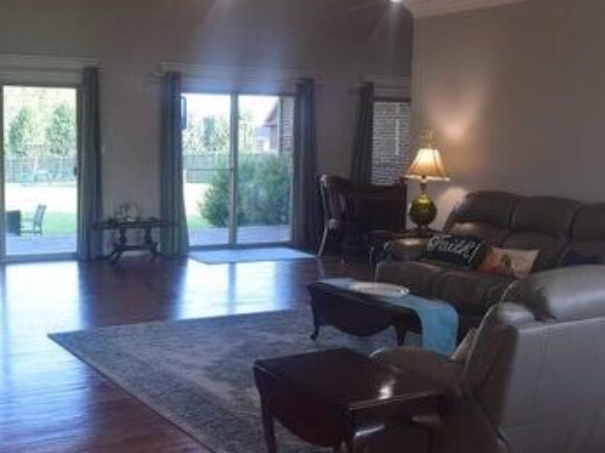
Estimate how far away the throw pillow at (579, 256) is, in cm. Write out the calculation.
Endpoints: (560, 260), (599, 257)
Real span ≈ 27.5 cm
Apparent span = √((599 - 560)² + (260 - 257)²) = 39 px
Focal length ≈ 820 px
Depth = focal length × real span / apparent span = 820 × 27.5 / 39 = 578.2 cm
